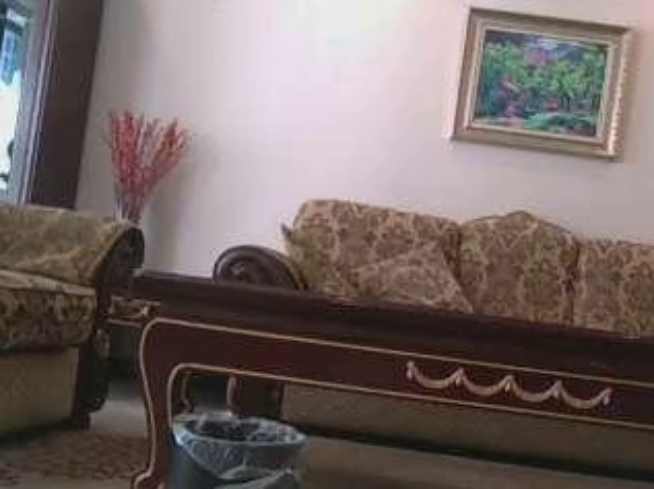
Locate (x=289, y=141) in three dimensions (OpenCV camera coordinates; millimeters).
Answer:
(-166, -496, 4052)

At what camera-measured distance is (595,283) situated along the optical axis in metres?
3.415

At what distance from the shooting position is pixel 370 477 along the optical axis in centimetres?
233.7

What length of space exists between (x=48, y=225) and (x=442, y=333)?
1405mm

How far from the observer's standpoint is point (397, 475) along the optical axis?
2410 millimetres

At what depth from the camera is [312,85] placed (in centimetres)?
405.6

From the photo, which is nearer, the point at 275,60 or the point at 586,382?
the point at 586,382

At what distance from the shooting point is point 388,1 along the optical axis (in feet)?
13.215

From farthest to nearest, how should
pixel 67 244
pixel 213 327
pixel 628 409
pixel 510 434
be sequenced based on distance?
pixel 510 434, pixel 67 244, pixel 213 327, pixel 628 409

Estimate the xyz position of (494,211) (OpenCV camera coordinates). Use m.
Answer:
(0.806, -0.158, 3.847)

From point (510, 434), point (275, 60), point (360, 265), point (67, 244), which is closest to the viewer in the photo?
point (67, 244)

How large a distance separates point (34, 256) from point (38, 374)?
1.364 ft

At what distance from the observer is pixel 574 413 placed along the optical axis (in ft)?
5.598

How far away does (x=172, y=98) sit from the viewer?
417.4 centimetres

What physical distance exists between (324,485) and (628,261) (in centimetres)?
190.0

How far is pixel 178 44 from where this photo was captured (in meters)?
4.192

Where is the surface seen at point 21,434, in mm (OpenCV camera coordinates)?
(-865, 549, 2430)

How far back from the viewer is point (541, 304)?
11.213 ft

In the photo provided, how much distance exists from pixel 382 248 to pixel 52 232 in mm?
1444

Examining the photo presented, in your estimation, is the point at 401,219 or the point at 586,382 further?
the point at 401,219

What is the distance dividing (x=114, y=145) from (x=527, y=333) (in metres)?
2.712

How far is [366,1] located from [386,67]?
34.2 cm

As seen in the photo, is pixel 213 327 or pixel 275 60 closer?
pixel 213 327
